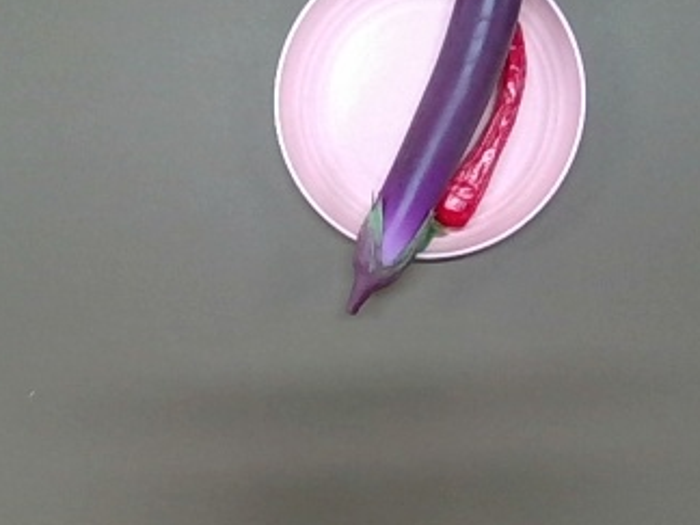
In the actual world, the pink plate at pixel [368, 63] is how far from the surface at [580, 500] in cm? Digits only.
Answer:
32.9
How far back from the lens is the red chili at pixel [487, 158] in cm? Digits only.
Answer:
53.3
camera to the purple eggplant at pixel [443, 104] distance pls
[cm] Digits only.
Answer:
49.7
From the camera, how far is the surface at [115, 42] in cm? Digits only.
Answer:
56.7
